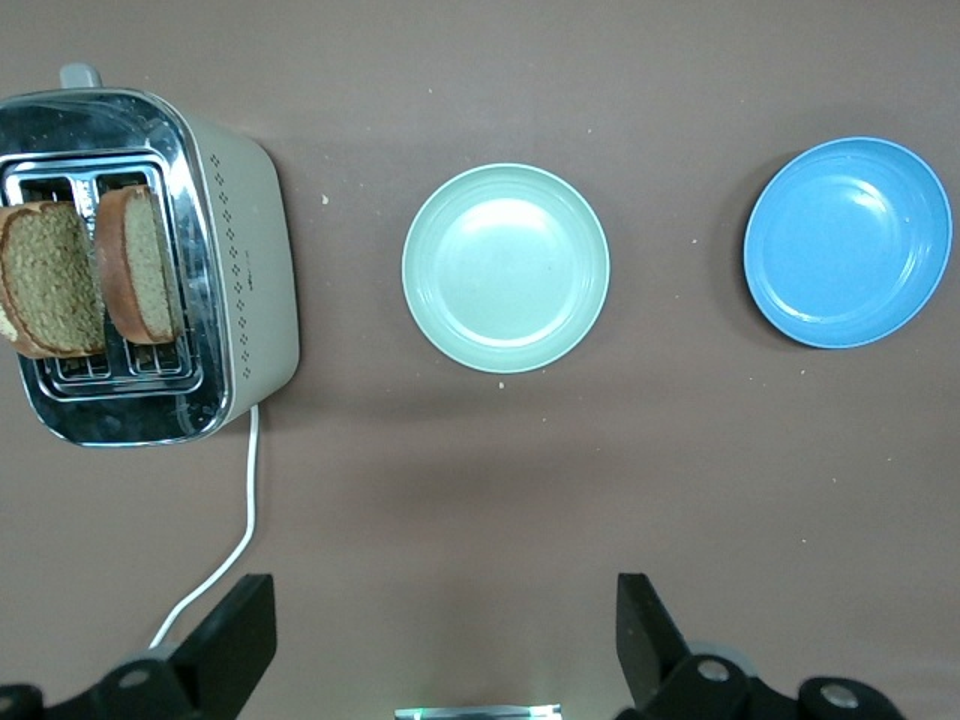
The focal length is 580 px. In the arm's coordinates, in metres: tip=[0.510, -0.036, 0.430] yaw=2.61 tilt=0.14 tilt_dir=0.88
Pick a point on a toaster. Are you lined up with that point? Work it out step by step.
Toaster: at (78, 141)
Where the gripper would land: (483, 332)
Gap right in the image: about -0.262 m
Gap up in the image: about 0.161 m
Image right, in the arm's axes = (cos(yaw), sin(yaw)) = (cos(2.61), sin(2.61)) = (-0.862, 0.507)
Image up, in the arm's axes = (-sin(yaw), cos(yaw)) = (-0.507, -0.862)
Move = gap right * image right + gap up * image up = -0.262 * (-0.862, 0.507) + 0.161 * (-0.507, -0.862) = (0.144, -0.272) m
Goal = tip + move = (0.510, -0.036) + (0.144, -0.272) = (0.654, -0.308) m
Distance to move = sqrt(0.144^2 + (-0.272)^2) = 0.308 m
Lined up (within 0.02 m)? 0.308 >= 0.02, so no
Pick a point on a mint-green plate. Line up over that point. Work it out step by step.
Mint-green plate: at (504, 254)
Where the gripper would land: (483, 332)
Gap right in the image: about 0.023 m
Gap up in the image: about 0.076 m
Image right, in the arm's axes = (cos(yaw), sin(yaw)) = (cos(2.61), sin(2.61)) = (-0.862, 0.507)
Image up, in the arm's axes = (-sin(yaw), cos(yaw)) = (-0.507, -0.862)
Move = gap right * image right + gap up * image up = 0.023 * (-0.862, 0.507) + 0.076 * (-0.507, -0.862) = (-0.058, -0.054) m
Goal = tip + move = (0.510, -0.036) + (-0.058, -0.054) = (0.452, -0.090) m
Distance to move = sqrt((-0.058)^2 + (-0.054)^2) = 0.079 m
Lined up already (within 0.02 m)? 0.079 >= 0.02, so no
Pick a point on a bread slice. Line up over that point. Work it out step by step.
Bread slice: at (51, 308)
Where the gripper would land: (483, 332)
Gap right in the image: about -0.288 m
Gap up in the image: about 0.053 m
Image right, in the arm's axes = (cos(yaw), sin(yaw)) = (cos(2.61), sin(2.61)) = (-0.862, 0.507)
Image up, in the arm's axes = (-sin(yaw), cos(yaw)) = (-0.507, -0.862)
Move = gap right * image right + gap up * image up = -0.288 * (-0.862, 0.507) + 0.053 * (-0.507, -0.862) = (0.221, -0.192) m
Goal = tip + move = (0.510, -0.036) + (0.221, -0.192) = (0.731, -0.228) m
Distance to move = sqrt(0.221^2 + (-0.192)^2) = 0.293 m
Lined up already (within 0.02 m)? 0.293 >= 0.02, so no
